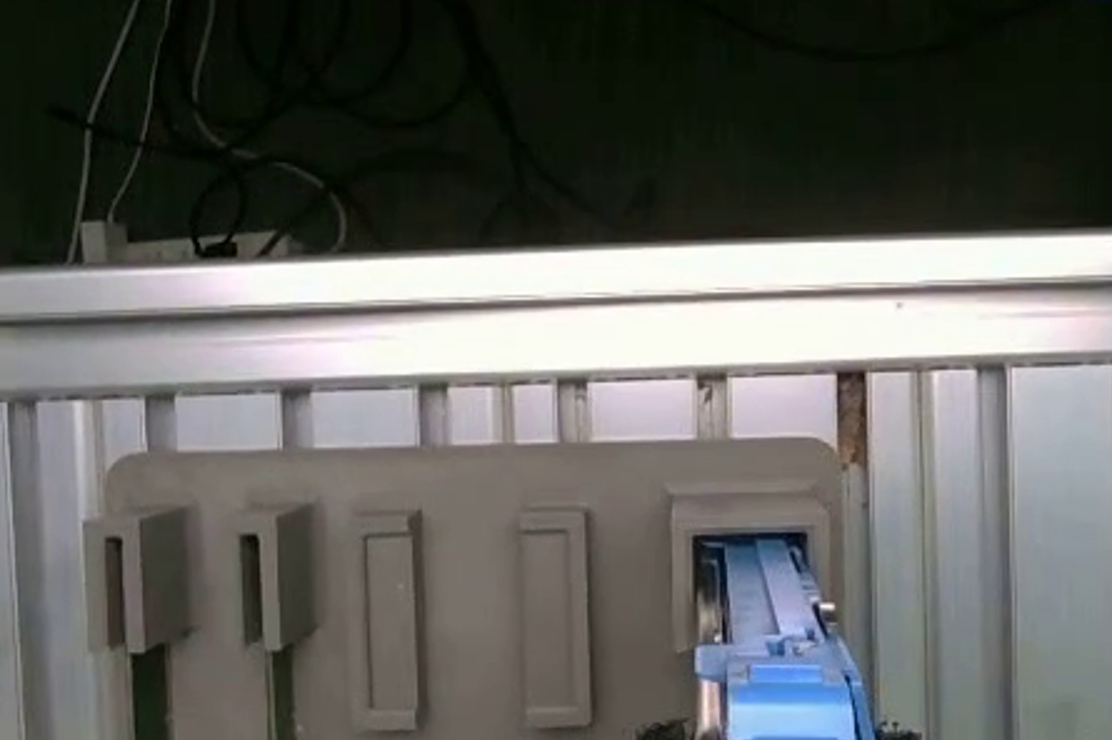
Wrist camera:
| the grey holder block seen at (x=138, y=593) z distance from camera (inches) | 10.0 |
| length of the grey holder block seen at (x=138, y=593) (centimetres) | 3.6 |
